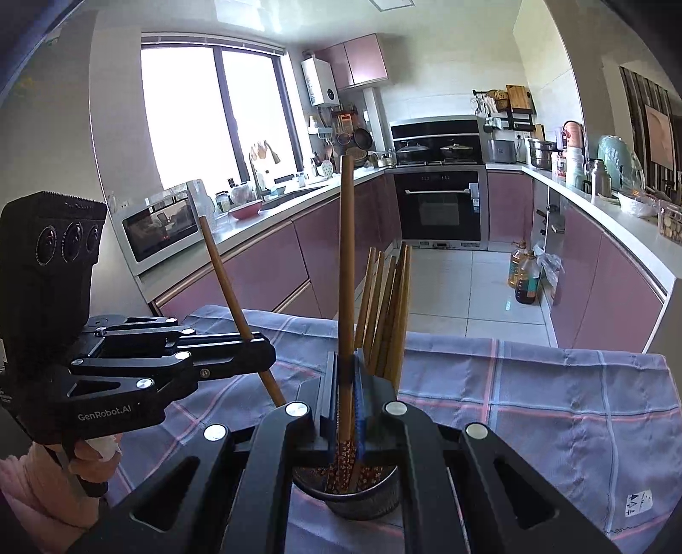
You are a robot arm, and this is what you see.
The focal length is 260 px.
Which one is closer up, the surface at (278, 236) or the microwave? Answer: The microwave.
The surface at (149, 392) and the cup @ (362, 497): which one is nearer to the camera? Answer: The surface at (149, 392).
